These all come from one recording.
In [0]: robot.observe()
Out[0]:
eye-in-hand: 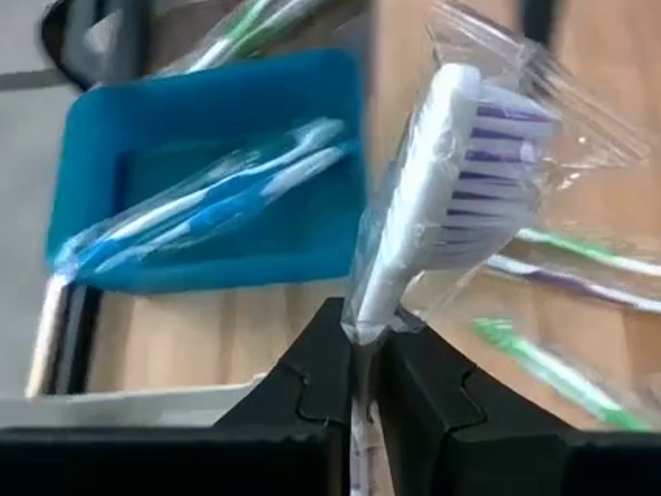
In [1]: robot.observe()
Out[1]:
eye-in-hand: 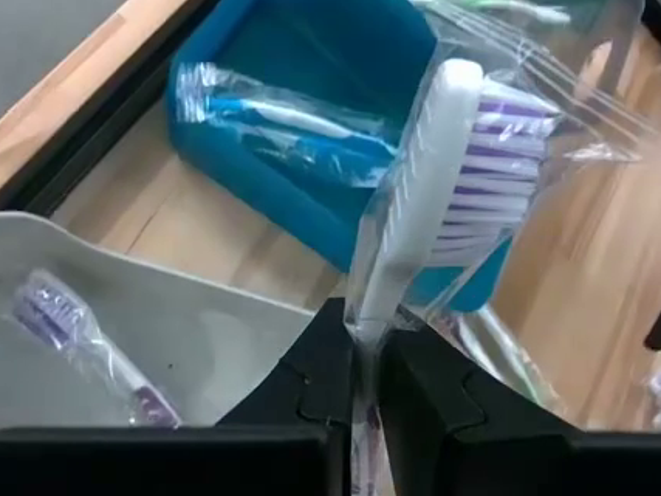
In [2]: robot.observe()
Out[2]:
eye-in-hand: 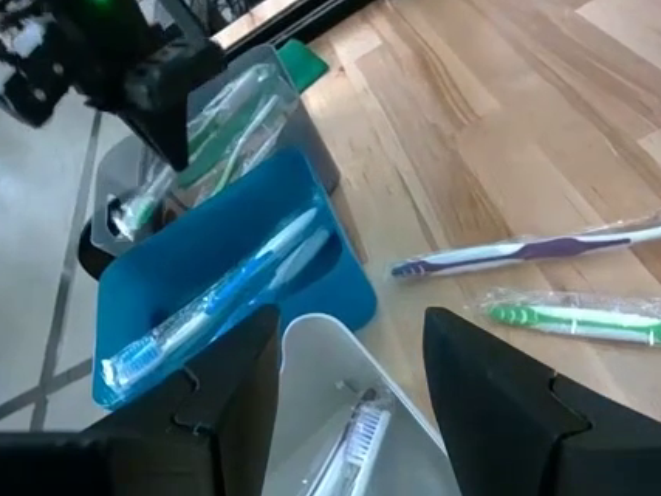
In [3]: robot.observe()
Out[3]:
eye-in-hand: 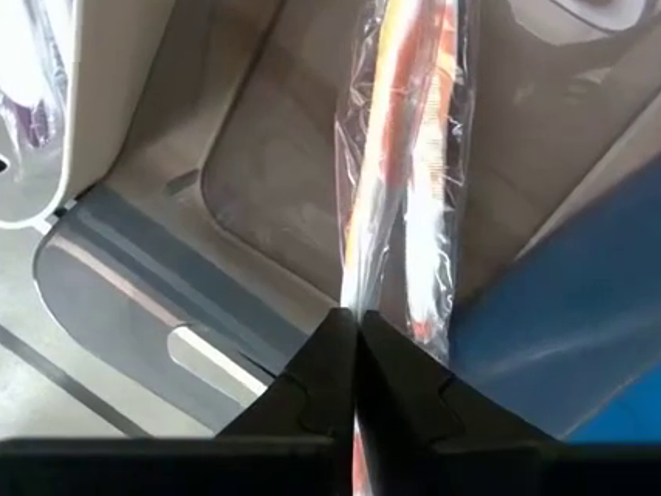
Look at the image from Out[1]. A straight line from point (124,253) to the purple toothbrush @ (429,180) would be 0.21m long.
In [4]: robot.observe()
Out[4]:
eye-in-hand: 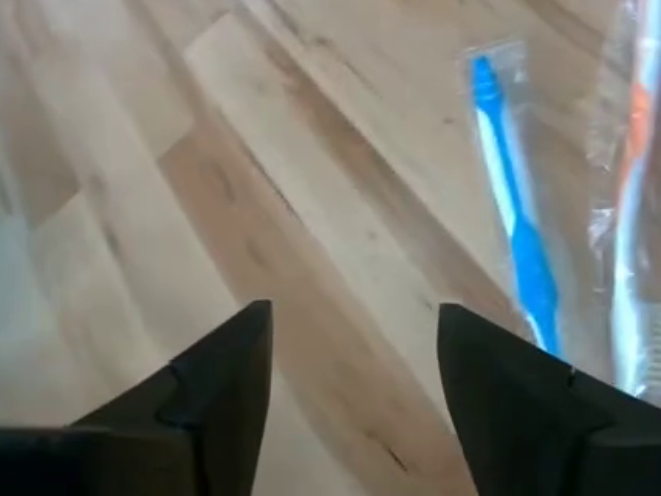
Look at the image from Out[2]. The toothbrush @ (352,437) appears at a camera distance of 0.25m.
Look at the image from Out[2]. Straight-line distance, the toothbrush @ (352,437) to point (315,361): 0.04m.
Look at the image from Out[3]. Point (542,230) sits 0.18m from the camera.
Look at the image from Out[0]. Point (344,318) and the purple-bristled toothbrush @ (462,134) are 0.04m apart.
